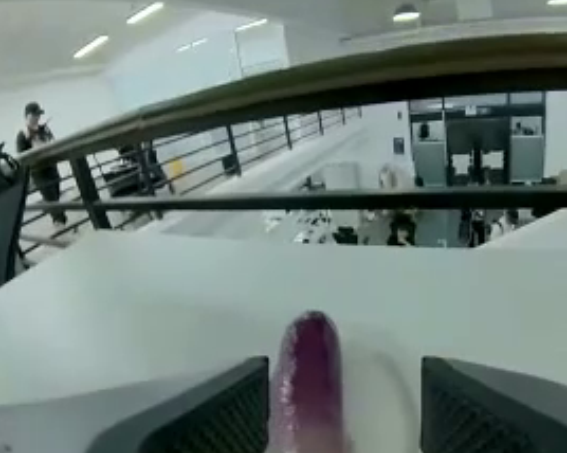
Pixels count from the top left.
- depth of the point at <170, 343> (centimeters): 38.8
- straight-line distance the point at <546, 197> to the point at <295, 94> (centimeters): 45.2
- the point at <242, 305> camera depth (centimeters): 43.0
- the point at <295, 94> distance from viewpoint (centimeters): 50.2
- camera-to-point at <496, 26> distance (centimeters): 537.0
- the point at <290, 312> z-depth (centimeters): 39.6
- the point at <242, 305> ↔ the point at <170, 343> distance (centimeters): 10.3
